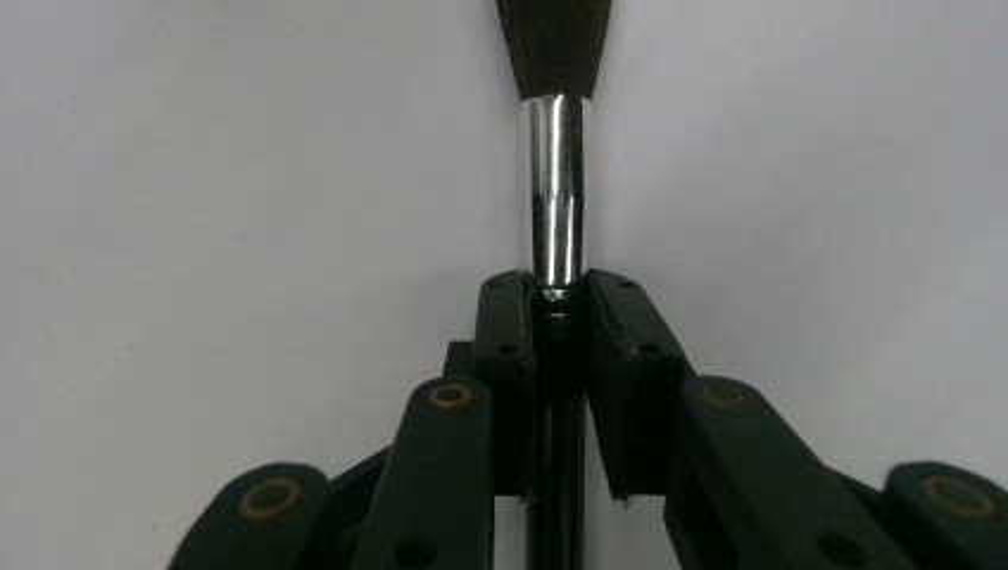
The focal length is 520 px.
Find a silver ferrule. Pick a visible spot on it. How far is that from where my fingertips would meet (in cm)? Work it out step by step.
Where the fingertips would meet: pixel (549, 318), depth ~ 11.4 cm
Silver ferrule: pixel (555, 112), depth ~ 8.6 cm
Ahead = object depth - fingertip depth = 8.6 - 11.4 = -2.8 cm
Right of the fingertips ~ -0.1 cm
Down from the fingertips ~ -3.6 cm
Distance = sqrt(ahead**2 + right**2 + down**2) = sqrt((-2.8)**2 + (-0.1)**2 + (-3.6)**2) = 4.6 cm
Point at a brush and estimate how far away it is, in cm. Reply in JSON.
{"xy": [555, 29], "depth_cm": 8.8}
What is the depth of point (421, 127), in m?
0.108
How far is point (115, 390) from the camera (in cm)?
11.4
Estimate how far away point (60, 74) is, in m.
0.112
